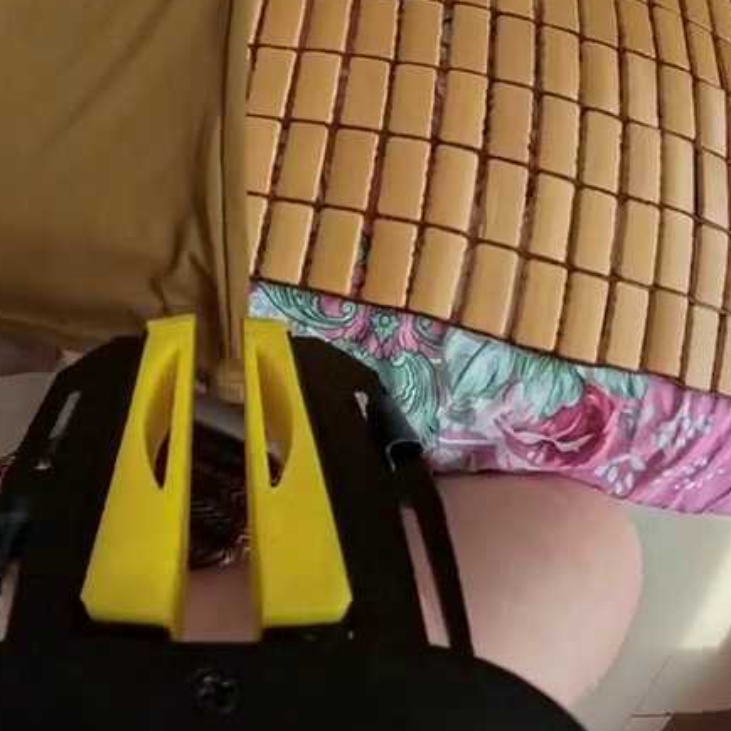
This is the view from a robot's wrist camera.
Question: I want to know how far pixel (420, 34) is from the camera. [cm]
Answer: 19.6cm

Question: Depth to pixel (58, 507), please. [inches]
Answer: 2.5in

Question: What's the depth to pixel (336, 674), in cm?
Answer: 5.0cm

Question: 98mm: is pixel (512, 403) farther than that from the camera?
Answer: yes

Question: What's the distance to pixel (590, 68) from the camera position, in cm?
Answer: 19.5cm

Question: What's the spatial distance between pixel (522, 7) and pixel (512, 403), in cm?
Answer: 18.9cm

